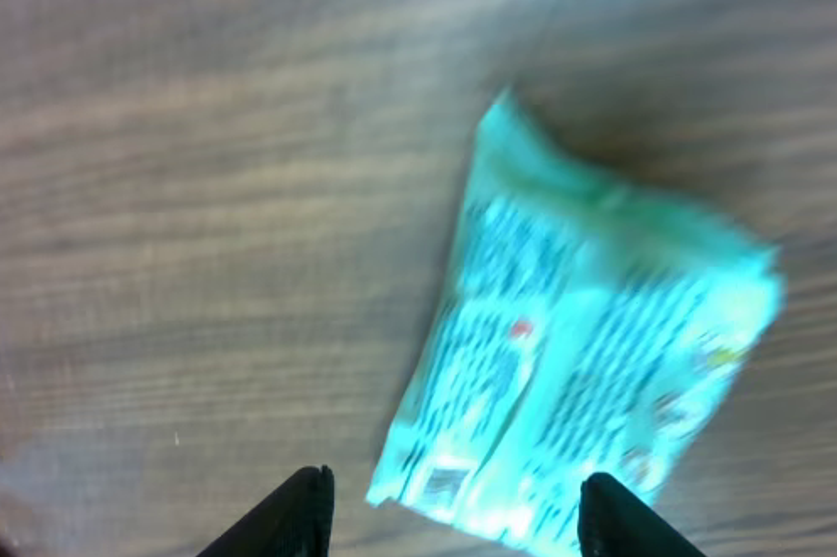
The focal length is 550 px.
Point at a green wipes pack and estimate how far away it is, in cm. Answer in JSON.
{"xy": [611, 297], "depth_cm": 12.8}
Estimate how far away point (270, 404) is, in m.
0.183
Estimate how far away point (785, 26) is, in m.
0.121
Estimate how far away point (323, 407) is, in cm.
18.0
